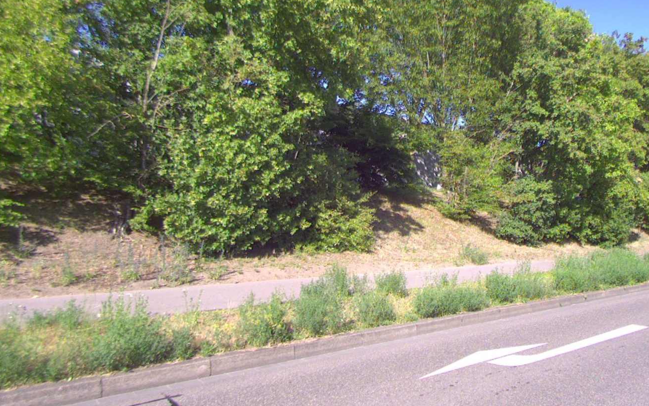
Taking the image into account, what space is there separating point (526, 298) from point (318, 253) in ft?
16.9

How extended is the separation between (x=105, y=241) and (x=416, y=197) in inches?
483

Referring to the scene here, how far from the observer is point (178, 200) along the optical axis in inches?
398

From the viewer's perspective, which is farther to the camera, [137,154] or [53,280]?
[137,154]

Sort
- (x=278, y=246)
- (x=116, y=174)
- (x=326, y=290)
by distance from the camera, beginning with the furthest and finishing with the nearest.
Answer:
(x=278, y=246) → (x=116, y=174) → (x=326, y=290)

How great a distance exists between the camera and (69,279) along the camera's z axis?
8.42 metres

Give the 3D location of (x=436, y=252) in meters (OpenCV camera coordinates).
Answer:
(3.34, 1.42, 14.39)

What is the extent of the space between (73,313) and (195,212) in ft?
16.7

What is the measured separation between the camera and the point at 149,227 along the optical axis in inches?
424

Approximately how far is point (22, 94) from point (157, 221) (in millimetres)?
3988

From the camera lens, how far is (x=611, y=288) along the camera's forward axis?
10454 mm

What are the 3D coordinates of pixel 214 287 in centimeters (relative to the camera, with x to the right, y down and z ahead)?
(-192, 145, 888)

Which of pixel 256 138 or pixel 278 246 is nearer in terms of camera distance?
pixel 256 138

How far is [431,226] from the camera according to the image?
16.7 meters

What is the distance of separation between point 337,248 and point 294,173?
246 centimetres

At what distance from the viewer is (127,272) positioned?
9.03m

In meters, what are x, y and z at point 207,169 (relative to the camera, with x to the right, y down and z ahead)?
(-2.27, -0.62, 9.92)

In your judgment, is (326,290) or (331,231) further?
(331,231)

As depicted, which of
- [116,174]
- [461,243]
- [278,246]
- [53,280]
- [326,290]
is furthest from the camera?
[461,243]

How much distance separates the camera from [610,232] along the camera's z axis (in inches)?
801

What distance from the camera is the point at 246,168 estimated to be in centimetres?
1014

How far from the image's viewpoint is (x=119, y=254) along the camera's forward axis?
9915mm

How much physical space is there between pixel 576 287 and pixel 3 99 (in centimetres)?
1079
